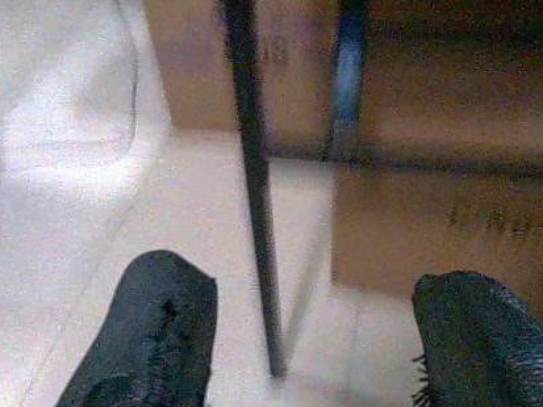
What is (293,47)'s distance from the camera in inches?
41.78

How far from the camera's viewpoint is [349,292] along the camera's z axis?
0.968 meters

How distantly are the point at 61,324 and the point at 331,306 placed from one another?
19.68 inches

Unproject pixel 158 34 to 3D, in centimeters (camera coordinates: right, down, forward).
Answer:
(-23.7, -35.2, 115.0)

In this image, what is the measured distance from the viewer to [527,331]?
0.232 ft

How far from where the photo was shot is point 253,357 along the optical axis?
0.898m

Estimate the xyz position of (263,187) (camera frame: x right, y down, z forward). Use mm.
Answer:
(-9, -18, 637)

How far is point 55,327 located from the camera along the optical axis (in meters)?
0.979

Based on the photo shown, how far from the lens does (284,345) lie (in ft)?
2.975

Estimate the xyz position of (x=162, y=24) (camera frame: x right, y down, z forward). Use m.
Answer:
(-0.223, -0.365, 1.123)

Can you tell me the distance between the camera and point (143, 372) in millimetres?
63

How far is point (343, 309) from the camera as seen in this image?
94.1 centimetres

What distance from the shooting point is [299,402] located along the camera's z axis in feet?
2.756

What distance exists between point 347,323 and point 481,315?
0.875 meters

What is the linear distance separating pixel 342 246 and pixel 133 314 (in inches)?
34.00
